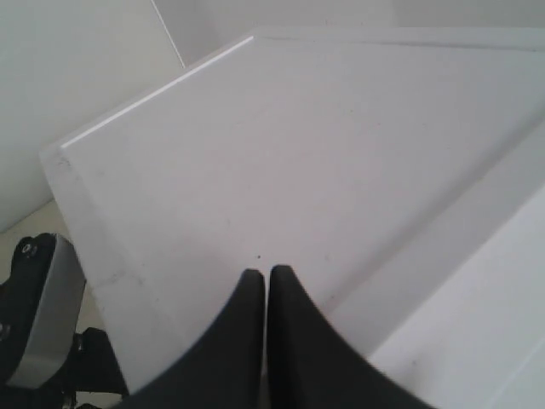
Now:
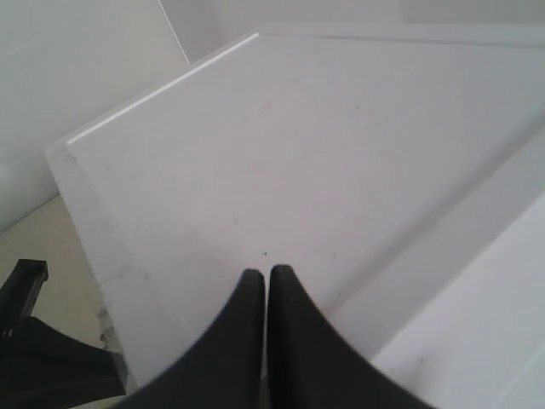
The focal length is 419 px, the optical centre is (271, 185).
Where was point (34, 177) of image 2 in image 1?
[28, 183]
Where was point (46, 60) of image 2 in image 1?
[40, 65]
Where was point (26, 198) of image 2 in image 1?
[21, 203]
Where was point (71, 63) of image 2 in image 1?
[66, 68]
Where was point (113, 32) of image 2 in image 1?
[108, 38]
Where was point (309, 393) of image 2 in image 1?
on the gripper
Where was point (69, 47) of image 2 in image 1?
[64, 52]
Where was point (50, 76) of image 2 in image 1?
[45, 81]
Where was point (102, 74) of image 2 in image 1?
[97, 79]
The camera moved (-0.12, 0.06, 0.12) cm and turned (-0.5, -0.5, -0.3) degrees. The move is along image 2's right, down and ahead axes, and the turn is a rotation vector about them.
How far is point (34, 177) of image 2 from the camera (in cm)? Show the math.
In image 1: (28, 183)
Lens distortion: small
Without the rotation = (28, 183) rotated by (0.5, 0.5, 0.3) degrees = (33, 178)
Disparity in x = 33 - 34 = -1 px, too small to triangulate
Estimated depth ≈ 74.9 cm
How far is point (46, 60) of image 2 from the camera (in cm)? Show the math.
In image 1: (40, 65)
Lens distortion: small
Without the rotation = (40, 65) rotated by (0.5, 0.5, 0.3) degrees = (45, 60)
Disparity in x = 45 - 46 = -1 px, too small to triangulate
Estimated depth ≈ 71.1 cm
